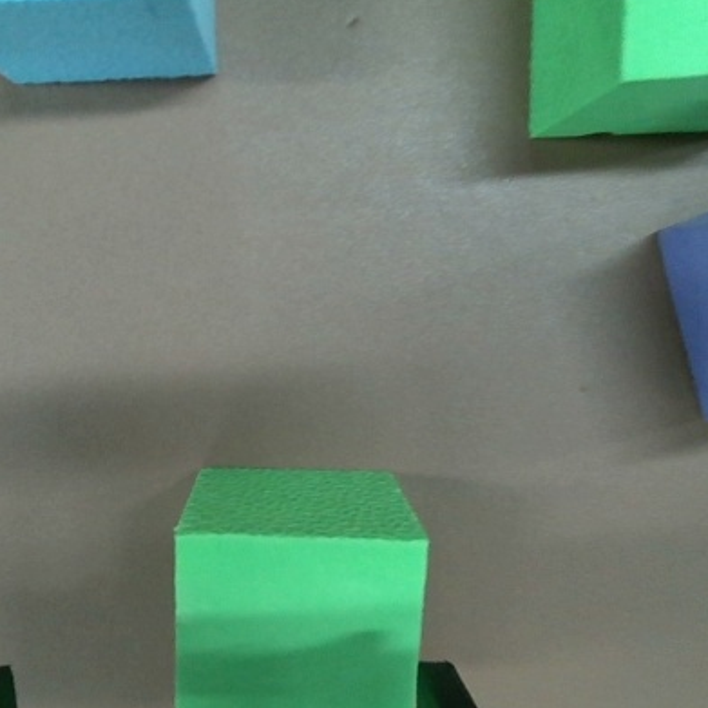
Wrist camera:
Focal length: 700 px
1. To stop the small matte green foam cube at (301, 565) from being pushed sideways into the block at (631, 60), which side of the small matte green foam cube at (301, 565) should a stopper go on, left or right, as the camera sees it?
right
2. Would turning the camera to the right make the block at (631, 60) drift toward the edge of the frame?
no
